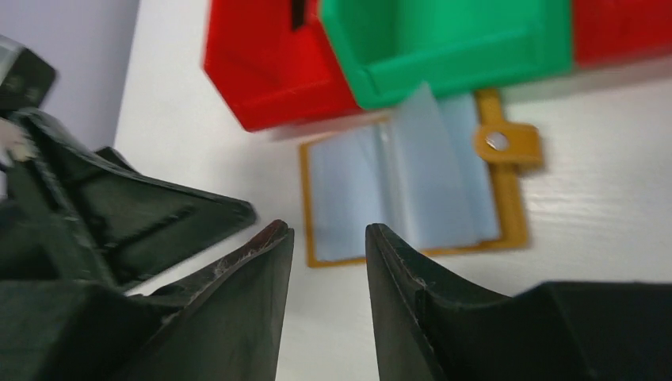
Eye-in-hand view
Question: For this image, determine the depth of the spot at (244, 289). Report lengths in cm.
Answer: 7.6 centimetres

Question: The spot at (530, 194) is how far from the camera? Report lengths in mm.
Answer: 190 millimetres

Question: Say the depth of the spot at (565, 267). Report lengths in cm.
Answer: 17.6 centimetres

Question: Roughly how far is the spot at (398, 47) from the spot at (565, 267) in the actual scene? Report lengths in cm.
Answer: 18.0 centimetres

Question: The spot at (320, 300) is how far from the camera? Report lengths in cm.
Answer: 26.4 centimetres

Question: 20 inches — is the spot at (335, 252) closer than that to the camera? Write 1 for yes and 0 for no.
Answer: 1

